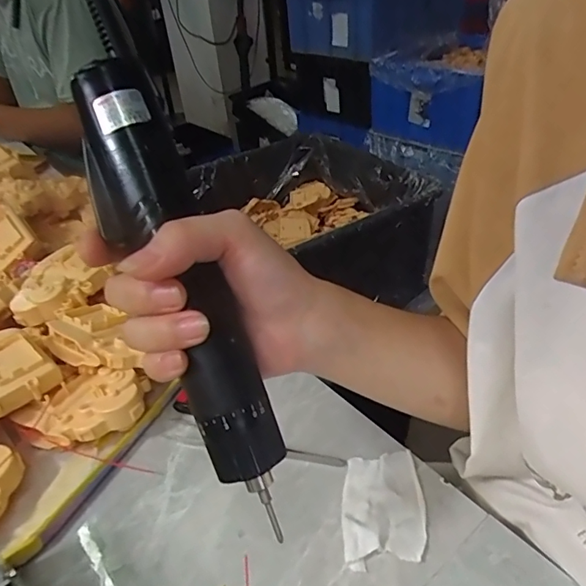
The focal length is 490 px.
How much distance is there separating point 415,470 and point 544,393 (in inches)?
4.70

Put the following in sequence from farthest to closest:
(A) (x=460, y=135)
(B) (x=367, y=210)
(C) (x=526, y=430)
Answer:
1. (A) (x=460, y=135)
2. (B) (x=367, y=210)
3. (C) (x=526, y=430)

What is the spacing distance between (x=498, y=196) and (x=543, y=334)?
0.232 feet

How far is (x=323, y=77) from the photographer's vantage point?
6.027ft

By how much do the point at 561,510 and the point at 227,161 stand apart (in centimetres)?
88.1

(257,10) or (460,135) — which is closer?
(460,135)

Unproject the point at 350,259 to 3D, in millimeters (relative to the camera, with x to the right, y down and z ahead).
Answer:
(92, -55, 783)

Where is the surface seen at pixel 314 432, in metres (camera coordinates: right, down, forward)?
(0.016, 0.103, 0.358)

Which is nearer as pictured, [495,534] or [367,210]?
[495,534]

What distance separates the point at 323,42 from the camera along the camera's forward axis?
5.975 ft

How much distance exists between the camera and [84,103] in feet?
0.753

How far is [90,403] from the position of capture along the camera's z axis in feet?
1.140

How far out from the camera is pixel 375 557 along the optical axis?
28.2cm

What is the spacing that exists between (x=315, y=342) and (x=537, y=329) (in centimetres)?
10.5

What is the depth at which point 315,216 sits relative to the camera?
3.461 feet

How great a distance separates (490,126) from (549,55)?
3.5cm

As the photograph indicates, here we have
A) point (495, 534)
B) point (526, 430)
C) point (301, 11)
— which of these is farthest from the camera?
point (301, 11)

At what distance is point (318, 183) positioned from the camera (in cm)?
108.0

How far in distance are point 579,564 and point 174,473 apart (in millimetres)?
252

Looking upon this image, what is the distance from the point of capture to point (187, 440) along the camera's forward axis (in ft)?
1.190

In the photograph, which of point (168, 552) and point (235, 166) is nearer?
point (168, 552)

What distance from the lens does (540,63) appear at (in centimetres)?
20.2

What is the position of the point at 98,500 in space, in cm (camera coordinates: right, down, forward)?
(-13.1, 14.0, 32.7)
